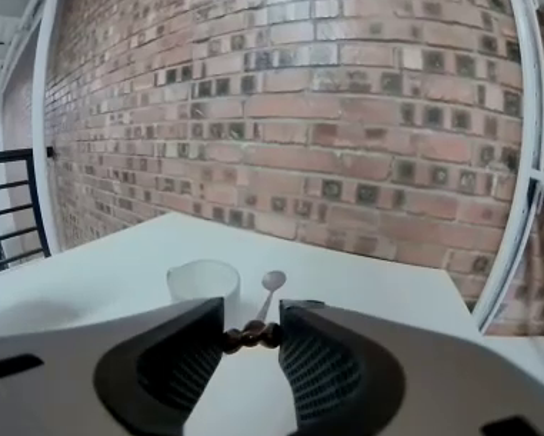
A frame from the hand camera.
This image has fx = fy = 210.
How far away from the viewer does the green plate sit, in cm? I'd need a view that shows the green plate, and this one doesn't.
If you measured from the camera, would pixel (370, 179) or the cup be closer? the cup
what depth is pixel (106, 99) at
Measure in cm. 72.0 centimeters
